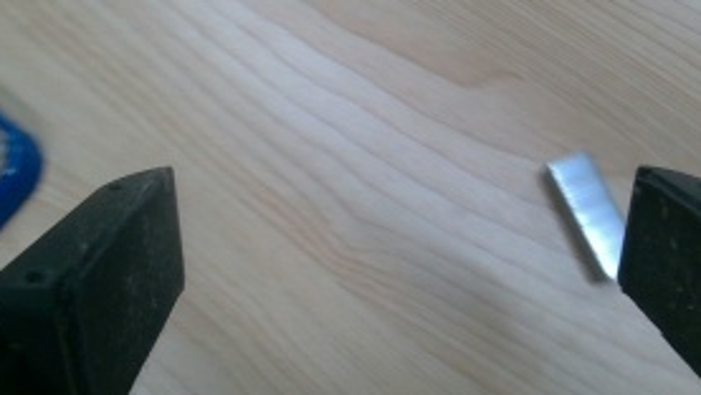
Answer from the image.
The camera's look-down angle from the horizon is 76°.
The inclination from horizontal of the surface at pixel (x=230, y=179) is 0°.
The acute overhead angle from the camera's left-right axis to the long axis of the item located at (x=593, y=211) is 70°.
